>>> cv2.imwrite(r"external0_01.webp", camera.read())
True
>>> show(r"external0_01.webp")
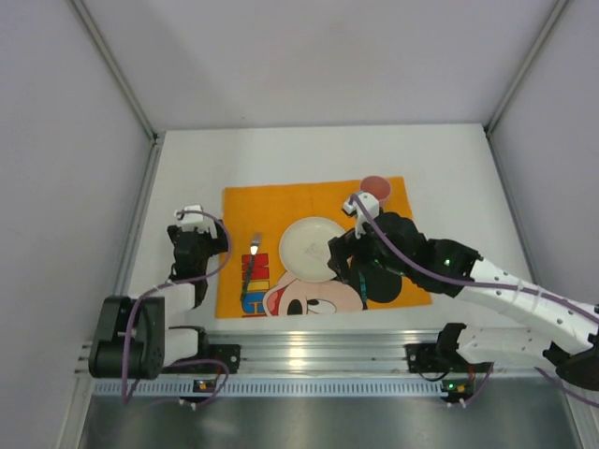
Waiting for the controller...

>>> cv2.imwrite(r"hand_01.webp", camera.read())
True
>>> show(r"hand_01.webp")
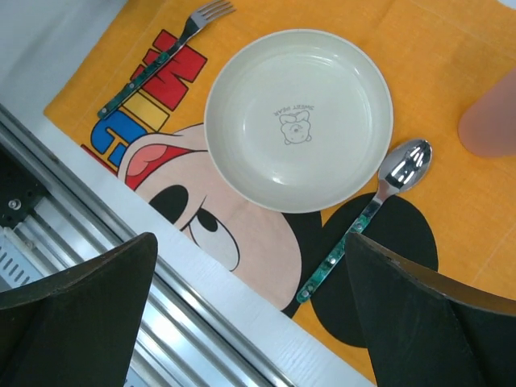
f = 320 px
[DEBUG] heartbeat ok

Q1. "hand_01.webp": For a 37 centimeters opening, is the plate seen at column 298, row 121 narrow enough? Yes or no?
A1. Yes.

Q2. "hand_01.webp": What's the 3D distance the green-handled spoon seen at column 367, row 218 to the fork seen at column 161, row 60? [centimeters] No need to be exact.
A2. About 30 centimeters.

